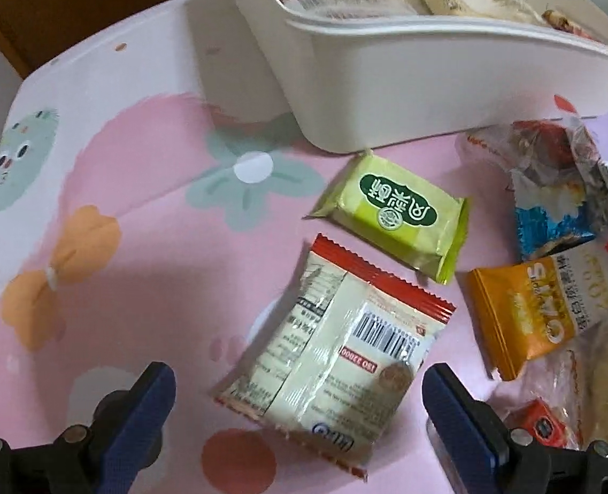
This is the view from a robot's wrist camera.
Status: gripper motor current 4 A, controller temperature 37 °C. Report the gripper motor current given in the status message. 4 A
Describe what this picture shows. A gripper is positioned over a table with a colourful cartoon-patterned cover, where several wrapped snack packets lie near a white plastic container.
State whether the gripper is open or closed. The gripper is open.
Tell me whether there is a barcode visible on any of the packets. Yes, a barcode is visible.
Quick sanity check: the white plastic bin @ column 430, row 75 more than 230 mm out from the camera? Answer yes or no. no
